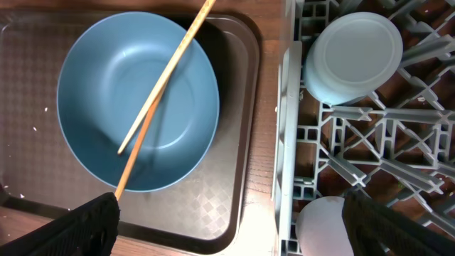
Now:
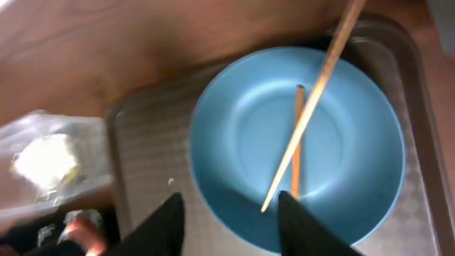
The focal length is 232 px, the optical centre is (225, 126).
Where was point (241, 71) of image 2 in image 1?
[119, 24]
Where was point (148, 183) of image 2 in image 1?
[23, 108]
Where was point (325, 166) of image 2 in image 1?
[177, 128]
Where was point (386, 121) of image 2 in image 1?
[214, 101]
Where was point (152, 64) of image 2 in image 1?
out of view
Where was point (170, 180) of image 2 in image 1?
[46, 109]
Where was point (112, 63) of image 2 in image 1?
out of view
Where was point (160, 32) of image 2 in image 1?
out of view
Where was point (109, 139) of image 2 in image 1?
out of view
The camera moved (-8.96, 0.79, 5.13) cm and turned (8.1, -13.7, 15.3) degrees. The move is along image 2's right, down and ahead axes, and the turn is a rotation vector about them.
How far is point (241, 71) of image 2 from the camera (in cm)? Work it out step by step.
Match in image 1: (119, 24)
Lens distortion: small
Without the rotation = (119, 24) rotated by (-8.1, 13.7, -15.3) degrees = (167, 88)
Parallax in x = 167 − 241 = -74 px
Pixels from centre = 167 − 225 = -58 px
Depth = (focal length × move right − pixels from centre × move ahead) / parallax = (232 × (-8.96) − (-58) × 5.13) / (-74) = (-2078.72 − (-297.54)) / (-74) = -1781.18 / (-74) = 24.1 cm
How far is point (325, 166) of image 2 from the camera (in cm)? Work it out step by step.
Match in image 1: (177, 128)
Lens distortion: small
Without the rotation = (177, 128) rotated by (-8.1, 13.7, -15.3) degrees = (239, 166)
Parallax in x = 239 − 325 = -86 px
Pixels from centre = 239 − 225 = 14 px
Depth = (focal length × move right − pixels from centre × move ahead) / parallax = (232 × (-8.96) − 14 × 5.13) / (-86) = (-2078.72 − 71.82) / (-86) = -2150.54 / (-86) = 25.0 cm
